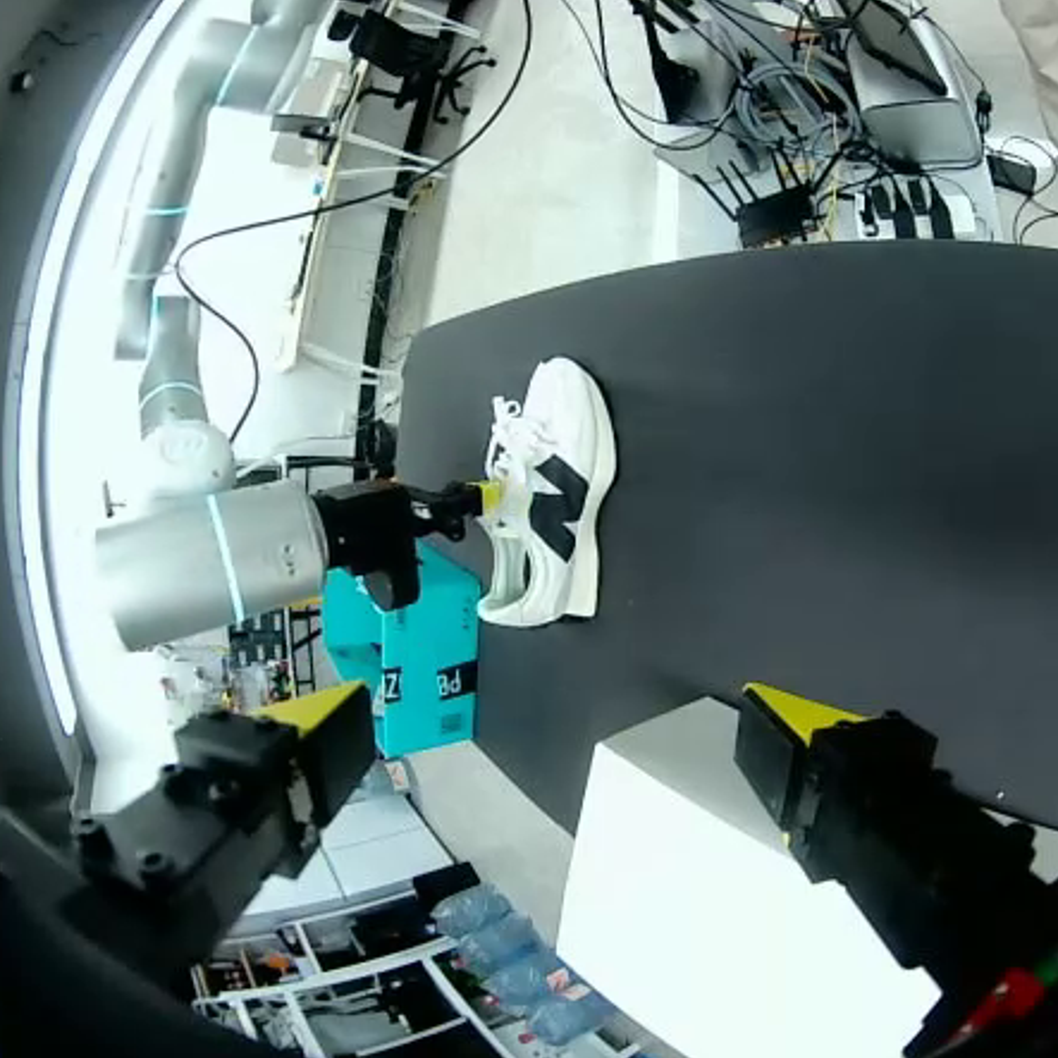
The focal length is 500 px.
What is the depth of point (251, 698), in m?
3.069
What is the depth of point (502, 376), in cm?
68.4
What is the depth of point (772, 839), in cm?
22.8
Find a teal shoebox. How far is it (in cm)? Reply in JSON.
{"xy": [419, 653], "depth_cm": 68.7}
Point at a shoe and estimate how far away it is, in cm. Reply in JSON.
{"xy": [555, 443], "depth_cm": 50.0}
